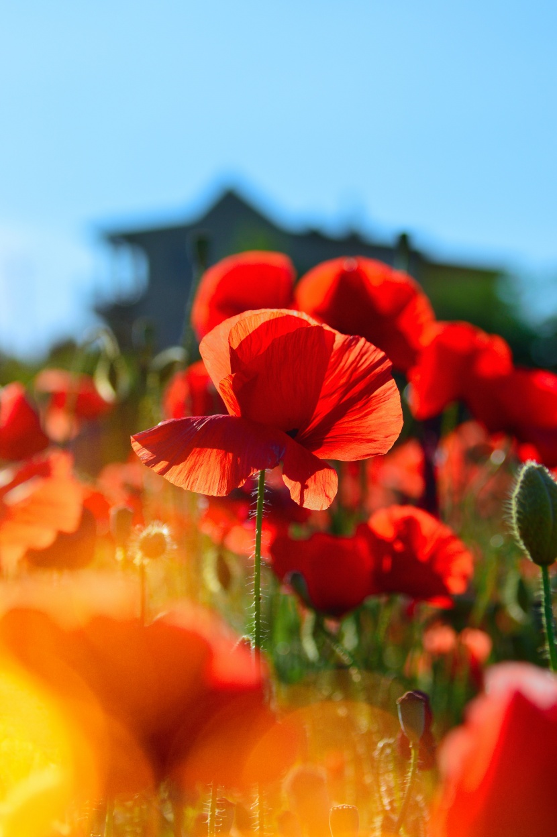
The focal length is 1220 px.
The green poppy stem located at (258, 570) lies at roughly 14.1 in from the camera.
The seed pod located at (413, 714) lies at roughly 13.8 in from the camera.
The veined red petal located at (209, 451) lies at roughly 14.6 in from the camera.
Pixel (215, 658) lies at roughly 12.0 in from the camera.
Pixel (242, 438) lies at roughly 14.6 in from the camera.
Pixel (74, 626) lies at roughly 12.0 in from the camera.
